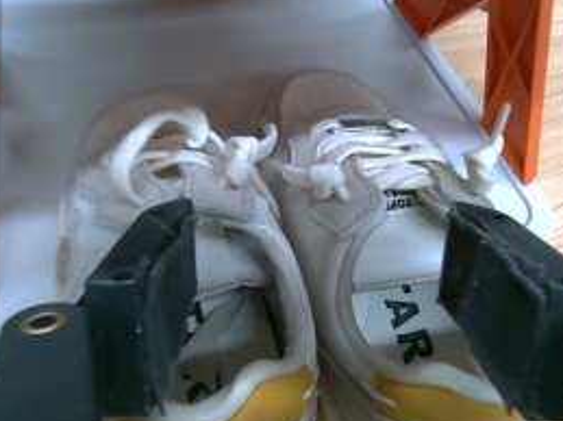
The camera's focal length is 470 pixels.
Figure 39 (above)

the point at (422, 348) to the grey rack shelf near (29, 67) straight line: 23.0 cm
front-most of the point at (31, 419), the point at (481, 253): the point at (31, 419)
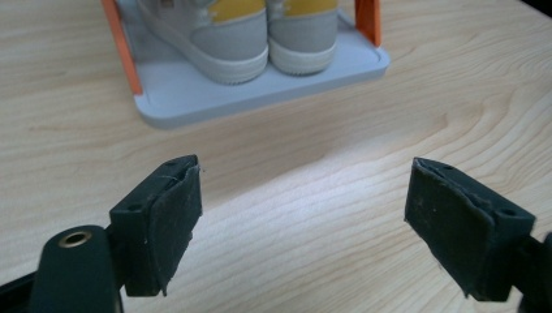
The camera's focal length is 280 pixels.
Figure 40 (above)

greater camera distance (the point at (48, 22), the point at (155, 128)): the point at (48, 22)
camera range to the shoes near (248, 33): 20.9 cm
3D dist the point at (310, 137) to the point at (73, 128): 17.6 cm
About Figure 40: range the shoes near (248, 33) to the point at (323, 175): 11.9 cm
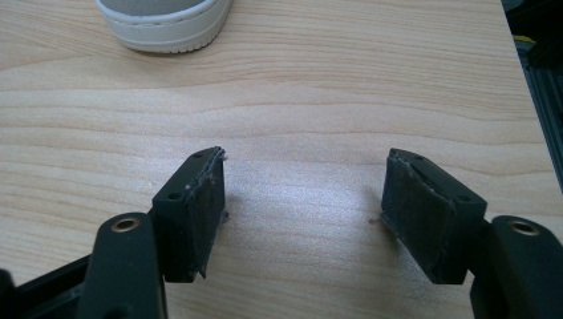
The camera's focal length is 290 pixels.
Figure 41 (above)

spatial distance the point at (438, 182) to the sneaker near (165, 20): 12.4 cm
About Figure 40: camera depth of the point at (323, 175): 20.7 cm
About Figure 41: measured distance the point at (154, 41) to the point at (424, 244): 13.5 cm
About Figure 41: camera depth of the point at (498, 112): 13.0 cm
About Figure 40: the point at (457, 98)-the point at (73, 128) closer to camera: the point at (73, 128)
